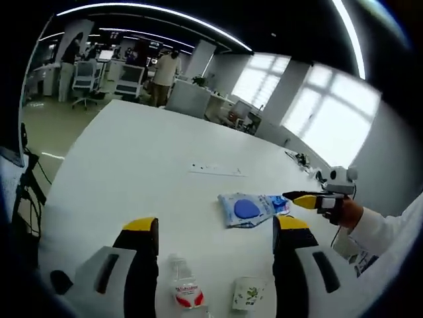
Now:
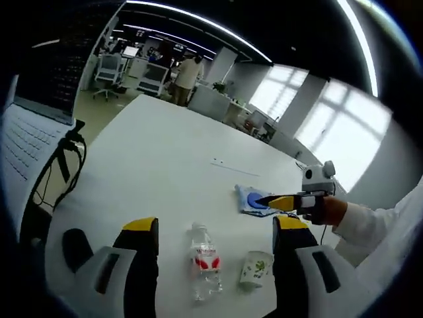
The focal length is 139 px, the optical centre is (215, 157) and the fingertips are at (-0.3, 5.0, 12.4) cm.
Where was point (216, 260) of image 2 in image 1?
[199, 296]
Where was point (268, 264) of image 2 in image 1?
[262, 288]
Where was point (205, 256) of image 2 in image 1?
[186, 294]
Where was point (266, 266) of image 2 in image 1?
[259, 291]
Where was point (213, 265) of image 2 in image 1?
[197, 303]
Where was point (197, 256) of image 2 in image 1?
[178, 294]
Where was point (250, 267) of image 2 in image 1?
[241, 295]
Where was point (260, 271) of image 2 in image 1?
[253, 298]
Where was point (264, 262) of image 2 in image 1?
[257, 287]
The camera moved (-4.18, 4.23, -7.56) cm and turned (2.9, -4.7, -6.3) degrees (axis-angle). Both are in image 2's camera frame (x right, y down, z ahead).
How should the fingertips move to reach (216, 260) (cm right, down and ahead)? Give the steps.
In image 1: (199, 296)
Lens distortion: too large to triangulate
Depth ~ 20.4 cm
Right of the camera ~ 0.1 cm
Down from the camera ~ 18.8 cm
From the fingertips = (right, down, depth) - fingertips = (0.1, 18.8, 20.4) - (-0.3, 5.0, 12.4) = (0.4, 13.8, 8.0) cm
Between the fingers? no
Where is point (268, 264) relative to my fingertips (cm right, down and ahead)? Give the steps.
In image 1: (262, 288)
Lens distortion: too large to triangulate
Depth ~ 23.1 cm
Right of the camera ~ 12.0 cm
Down from the camera ~ 24.4 cm
From the fingertips = (right, down, depth) - fingertips = (12.0, 24.4, 23.1) - (-0.3, 5.0, 12.4) = (12.3, 19.4, 10.7) cm
Between the fingers? no
